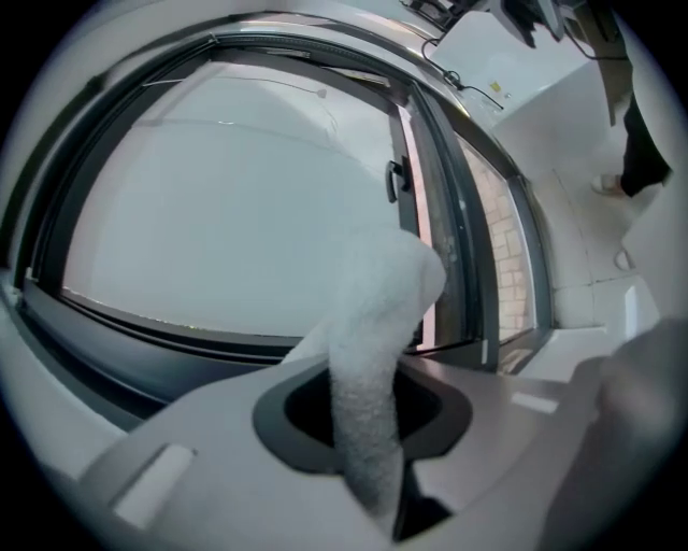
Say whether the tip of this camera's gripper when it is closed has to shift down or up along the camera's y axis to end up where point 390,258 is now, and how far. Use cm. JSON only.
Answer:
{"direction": "up", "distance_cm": 6.2}

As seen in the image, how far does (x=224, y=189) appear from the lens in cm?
21.7

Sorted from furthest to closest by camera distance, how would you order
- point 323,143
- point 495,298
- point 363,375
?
point 323,143 → point 495,298 → point 363,375

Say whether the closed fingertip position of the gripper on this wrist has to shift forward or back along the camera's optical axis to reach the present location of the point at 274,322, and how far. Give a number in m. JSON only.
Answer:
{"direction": "forward", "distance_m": 0.119}

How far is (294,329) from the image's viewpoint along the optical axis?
0.24m

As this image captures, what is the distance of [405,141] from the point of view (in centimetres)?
37.0

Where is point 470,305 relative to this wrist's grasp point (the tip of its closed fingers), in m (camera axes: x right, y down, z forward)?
(0.159, -0.010, 0.079)

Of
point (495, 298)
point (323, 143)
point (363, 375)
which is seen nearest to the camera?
point (363, 375)

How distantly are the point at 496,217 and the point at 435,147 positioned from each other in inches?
43.64

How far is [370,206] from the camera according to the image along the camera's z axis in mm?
340

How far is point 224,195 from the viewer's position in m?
0.22

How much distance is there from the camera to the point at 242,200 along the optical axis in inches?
9.05

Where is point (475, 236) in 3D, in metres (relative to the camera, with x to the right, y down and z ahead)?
(0.195, -0.056, 0.208)

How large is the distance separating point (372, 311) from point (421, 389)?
0.150ft

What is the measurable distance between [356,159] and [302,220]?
0.723 feet

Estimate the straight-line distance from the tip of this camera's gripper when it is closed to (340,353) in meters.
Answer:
0.03

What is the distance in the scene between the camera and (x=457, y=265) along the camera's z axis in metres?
0.22

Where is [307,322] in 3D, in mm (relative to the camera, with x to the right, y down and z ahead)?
(-64, 79, 249)

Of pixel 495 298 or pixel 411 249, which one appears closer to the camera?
pixel 411 249

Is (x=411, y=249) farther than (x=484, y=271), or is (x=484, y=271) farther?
(x=484, y=271)

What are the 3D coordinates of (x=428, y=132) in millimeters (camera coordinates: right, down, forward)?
(187, -327, 286)

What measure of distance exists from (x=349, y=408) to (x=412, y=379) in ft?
0.13

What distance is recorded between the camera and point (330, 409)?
0.08 m

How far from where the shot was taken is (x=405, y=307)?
3.56 inches

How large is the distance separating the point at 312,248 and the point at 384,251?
19.6 centimetres

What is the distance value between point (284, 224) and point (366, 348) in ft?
0.80
